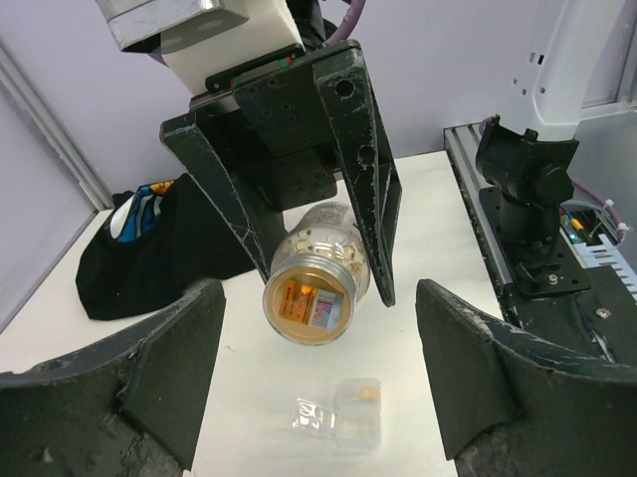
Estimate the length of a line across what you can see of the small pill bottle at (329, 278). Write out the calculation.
Real size ≈ 4.7 cm
Endpoints: (276, 250), (363, 296)
Apparent size = sqrt((363 - 276)^2 + (296 - 250)^2) = 98 px
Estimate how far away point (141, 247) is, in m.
0.575
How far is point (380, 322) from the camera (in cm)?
43.6
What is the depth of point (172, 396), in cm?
9.5
